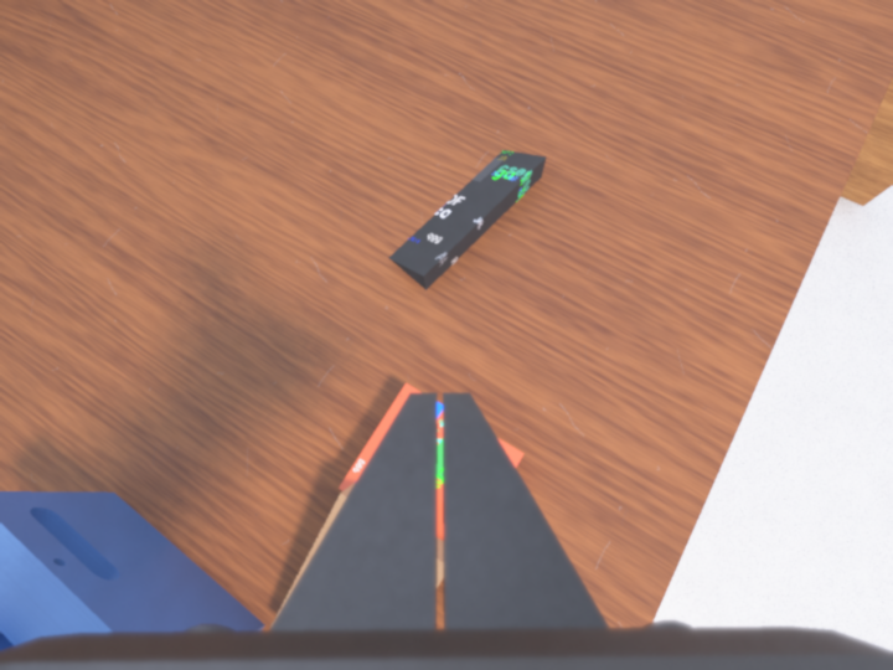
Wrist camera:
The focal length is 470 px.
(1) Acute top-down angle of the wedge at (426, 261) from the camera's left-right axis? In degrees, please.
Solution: approx. 47 deg
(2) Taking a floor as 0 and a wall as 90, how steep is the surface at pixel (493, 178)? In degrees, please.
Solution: approx. 31 deg
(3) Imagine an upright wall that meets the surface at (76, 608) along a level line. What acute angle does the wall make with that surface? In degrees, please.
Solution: approx. 89 deg
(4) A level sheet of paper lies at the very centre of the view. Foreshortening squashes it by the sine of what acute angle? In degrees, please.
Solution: approx. 71 deg
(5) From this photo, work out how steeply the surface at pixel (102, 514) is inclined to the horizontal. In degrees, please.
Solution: approx. 90 deg
